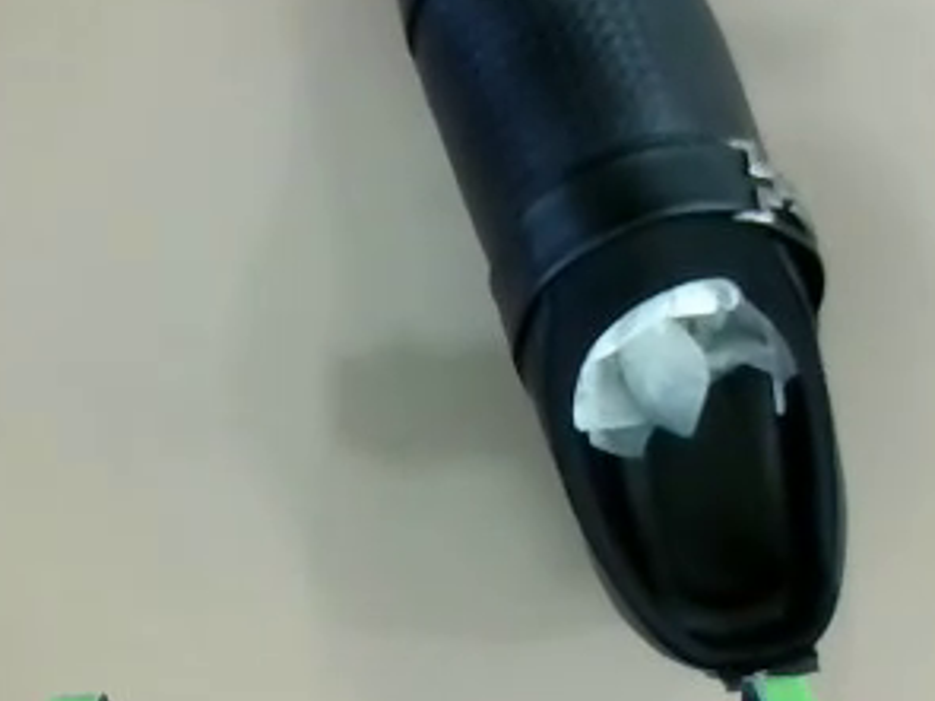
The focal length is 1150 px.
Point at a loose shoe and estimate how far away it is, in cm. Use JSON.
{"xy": [619, 236], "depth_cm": 26.5}
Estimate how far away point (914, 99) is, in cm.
33.0
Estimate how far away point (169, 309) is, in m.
0.36
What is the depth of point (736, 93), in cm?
29.8
